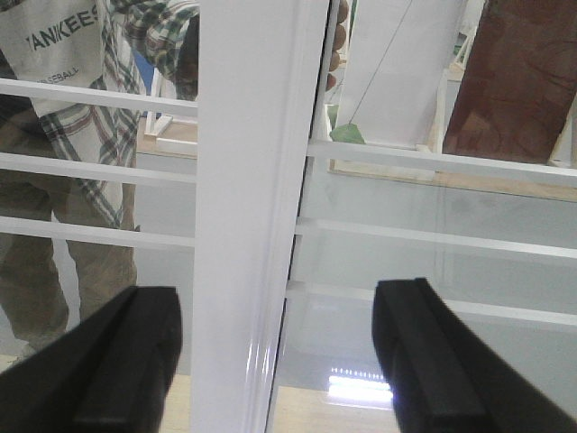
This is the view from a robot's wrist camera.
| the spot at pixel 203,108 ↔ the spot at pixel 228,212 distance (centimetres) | 8 |
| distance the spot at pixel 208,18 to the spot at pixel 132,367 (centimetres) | 24 |
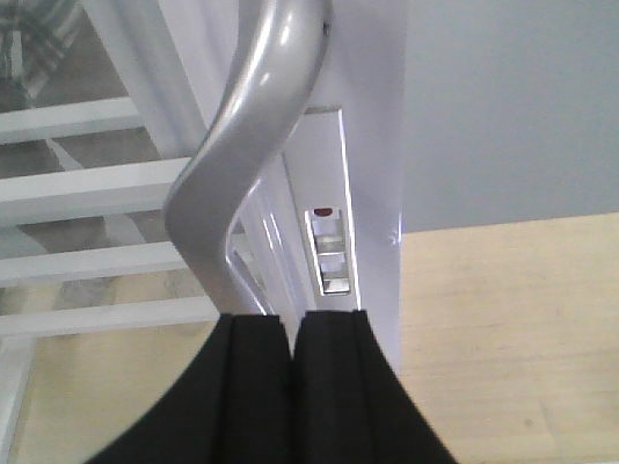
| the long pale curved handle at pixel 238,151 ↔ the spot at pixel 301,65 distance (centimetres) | 4 |
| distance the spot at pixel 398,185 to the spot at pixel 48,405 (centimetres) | 100 |
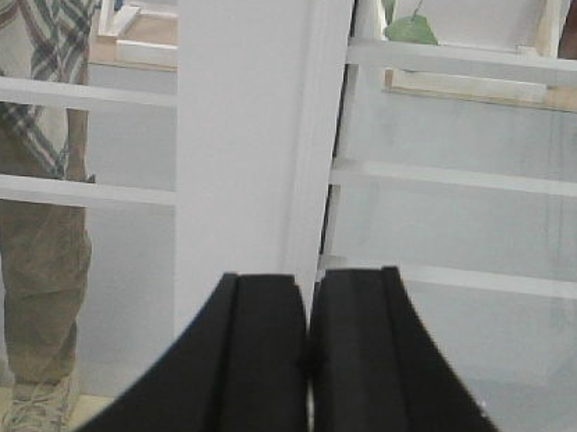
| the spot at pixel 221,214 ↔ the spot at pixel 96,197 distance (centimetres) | 18 |
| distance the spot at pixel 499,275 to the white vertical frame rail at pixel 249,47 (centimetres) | 24 |
